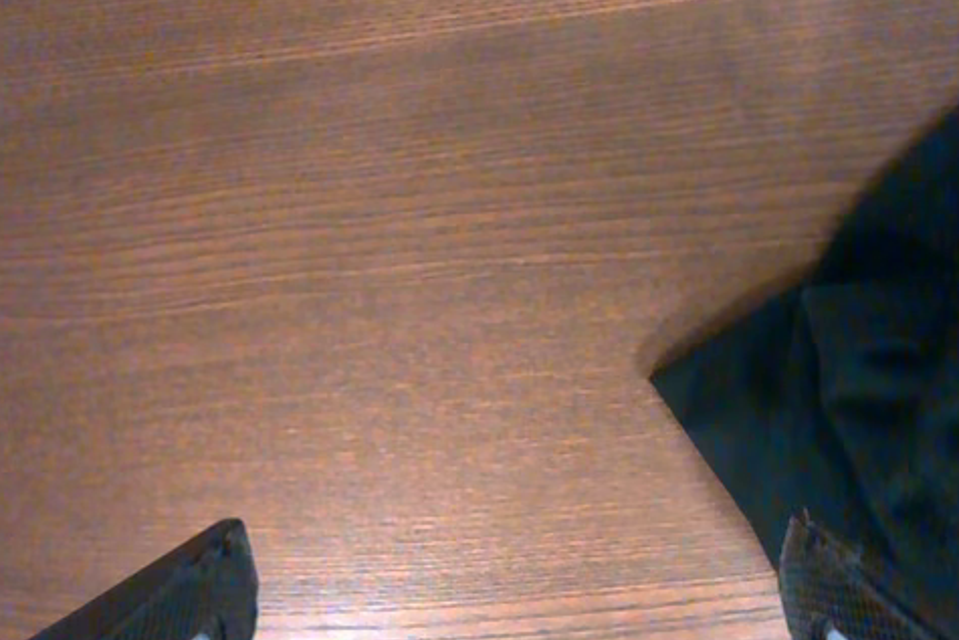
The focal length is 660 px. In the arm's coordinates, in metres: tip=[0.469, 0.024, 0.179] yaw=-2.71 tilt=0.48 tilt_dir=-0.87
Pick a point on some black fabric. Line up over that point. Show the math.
Black fabric: at (927, 402)
Spot straight below the gripper: (581, 402)
Gap right in the picture: about 0.142 m
Gap up in the picture: about 0.002 m
Picture right, in the arm's axes = (cos(yaw), sin(yaw)) = (cos(-2.71), sin(-2.71)) = (-0.908, -0.418)
Picture up, in the arm's axes = (-sin(yaw), cos(yaw)) = (0.418, -0.908)
Move = gap right * picture right + gap up * picture up = 0.142 * (-0.908, -0.418) + 0.002 * (0.418, -0.908) = (-0.128, -0.061) m
Target = tip + move = (0.469, 0.024) + (-0.128, -0.061) = (0.341, -0.037) m
Distance to move = sqrt((-0.128)^2 + (-0.061)^2) = 0.142 m
Lined up to begin with (within 0.02 m)? 0.142 >= 0.02, so no
